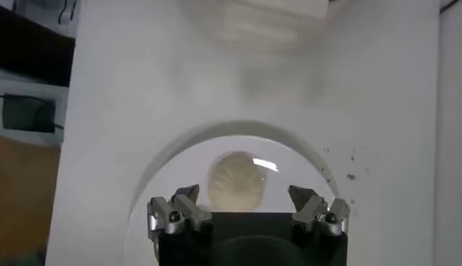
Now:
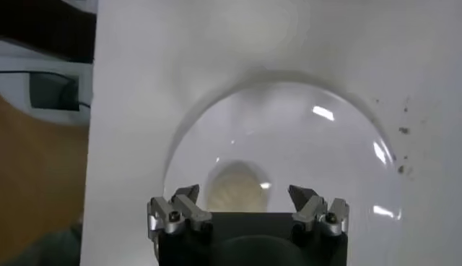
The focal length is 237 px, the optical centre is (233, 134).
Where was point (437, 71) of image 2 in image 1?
[378, 124]
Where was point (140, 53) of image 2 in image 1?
[110, 102]
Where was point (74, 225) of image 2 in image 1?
[40, 249]
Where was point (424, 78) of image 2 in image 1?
[368, 130]
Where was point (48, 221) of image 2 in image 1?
[12, 246]
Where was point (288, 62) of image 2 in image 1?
[248, 114]
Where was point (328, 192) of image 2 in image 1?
hidden
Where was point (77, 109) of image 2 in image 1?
[52, 131]
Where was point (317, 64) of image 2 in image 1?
[274, 116]
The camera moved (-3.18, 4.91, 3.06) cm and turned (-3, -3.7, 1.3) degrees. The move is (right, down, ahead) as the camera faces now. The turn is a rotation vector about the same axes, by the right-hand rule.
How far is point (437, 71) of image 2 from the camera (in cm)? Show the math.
Match in image 1: (378, 124)
Lens distortion: small
With the camera's turn undone = (378, 124) rotated by (3, 3.7, -1.3) degrees = (400, 107)
Shift in x = 400 - 437 = -37 px
Pixels from centre = 400 - 233 = 167 px
Depth = (focal length * move right - pixels from centre * move ahead) / shift = (237 * (-3.18) - 167 * 3.06) / (-37) = (-753.66 - 511.02) / (-37) = -1264.68 / (-37) = 34.2 cm
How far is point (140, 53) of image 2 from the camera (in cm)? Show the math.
Match in image 1: (110, 102)
Lens distortion: small
With the camera's turn undone = (110, 102) rotated by (3, 3.7, -1.3) degrees = (127, 93)
Shift in y = 93 - 53 = 40 px
Pixels from centre = 93 - 134 = -41 px
Depth = (focal length * move down - pixels from centre * move ahead) / shift = (237 * 4.91 - (-41) * 3.06) / 40 = (1163.67 - (-125.46)) / 40 = 1289.13 / 40 = 32.2 cm
